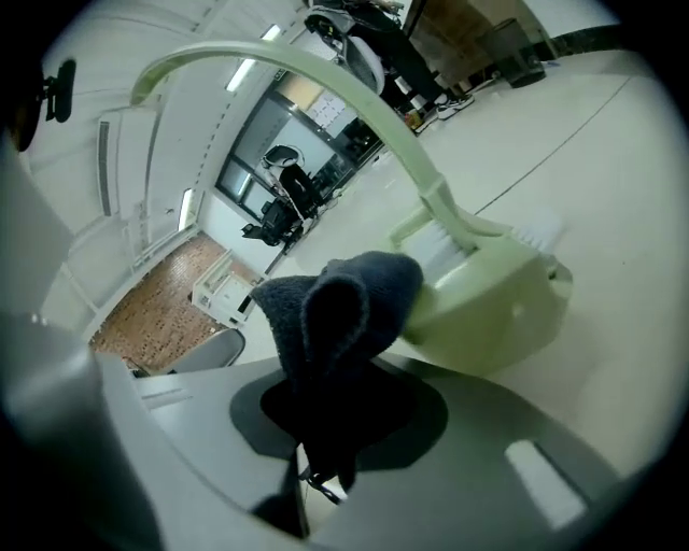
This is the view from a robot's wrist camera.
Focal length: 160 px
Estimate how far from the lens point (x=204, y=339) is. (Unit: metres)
2.62 m.

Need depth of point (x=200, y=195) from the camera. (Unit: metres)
3.05 m.

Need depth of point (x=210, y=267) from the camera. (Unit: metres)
1.67 m.

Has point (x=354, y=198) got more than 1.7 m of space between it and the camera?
No.

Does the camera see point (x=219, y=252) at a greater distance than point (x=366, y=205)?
Yes.

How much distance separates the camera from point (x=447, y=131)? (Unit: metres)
0.50 m.

